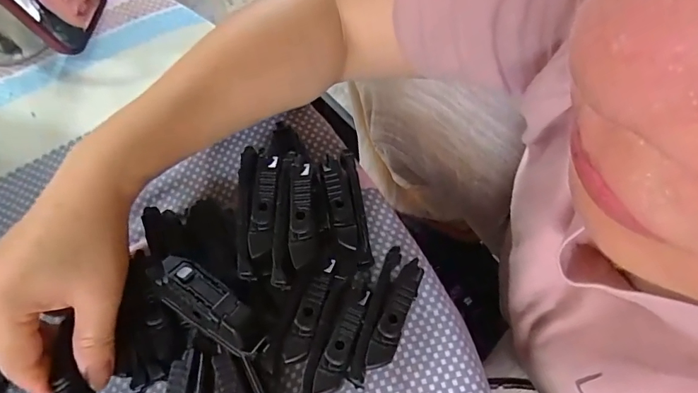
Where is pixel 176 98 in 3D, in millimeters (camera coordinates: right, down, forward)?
(-100, -57, 258)

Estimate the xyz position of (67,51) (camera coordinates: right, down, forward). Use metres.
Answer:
(-0.224, -0.115, 0.352)

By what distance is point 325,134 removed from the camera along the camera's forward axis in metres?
0.318

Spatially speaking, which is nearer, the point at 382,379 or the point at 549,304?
the point at 382,379

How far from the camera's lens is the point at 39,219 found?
220 mm

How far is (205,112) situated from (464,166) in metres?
0.263

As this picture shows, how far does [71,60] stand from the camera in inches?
13.95

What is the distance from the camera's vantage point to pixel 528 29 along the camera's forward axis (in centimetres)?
25.2

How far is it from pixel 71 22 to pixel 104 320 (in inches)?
9.92

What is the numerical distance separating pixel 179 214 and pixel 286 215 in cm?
9.4

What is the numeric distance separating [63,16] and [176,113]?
6.91 inches

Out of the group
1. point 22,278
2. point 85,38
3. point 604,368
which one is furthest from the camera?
point 85,38

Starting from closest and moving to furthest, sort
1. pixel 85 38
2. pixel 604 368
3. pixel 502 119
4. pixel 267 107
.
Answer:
pixel 604 368 < pixel 267 107 < pixel 85 38 < pixel 502 119

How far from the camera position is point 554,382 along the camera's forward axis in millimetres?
280

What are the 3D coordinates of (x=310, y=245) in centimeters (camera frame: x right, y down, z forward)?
(-2.2, 2.8, 24.8)

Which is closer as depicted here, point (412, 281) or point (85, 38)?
point (412, 281)

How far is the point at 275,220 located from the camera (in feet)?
0.829

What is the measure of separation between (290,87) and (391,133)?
0.518 feet

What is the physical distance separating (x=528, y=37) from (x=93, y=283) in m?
0.270

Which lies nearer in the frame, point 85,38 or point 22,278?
point 22,278

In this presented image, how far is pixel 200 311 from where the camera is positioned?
236 mm

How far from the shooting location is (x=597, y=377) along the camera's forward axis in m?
0.238

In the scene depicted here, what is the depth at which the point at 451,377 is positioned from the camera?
0.254 m
